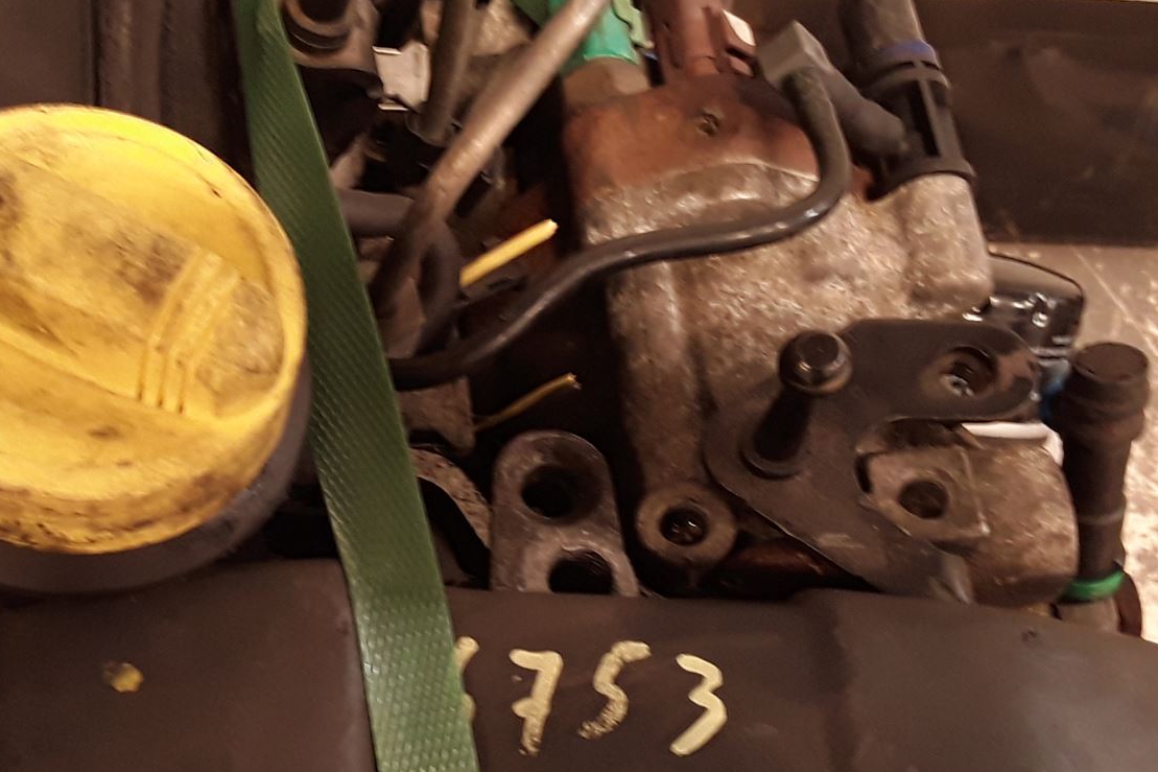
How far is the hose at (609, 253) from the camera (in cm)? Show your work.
Endpoints: (398, 387), (821, 85)
Physical span ~ 10.1 cm
Span in pixels = sqrt((821 - 398)**2 + (387 - 85)**2) = 520 px
Focal length ~ 1730 px
Depth = focal length * physical span / span in pixels = 1730 * 10.1 / 520 = 33.6 cm
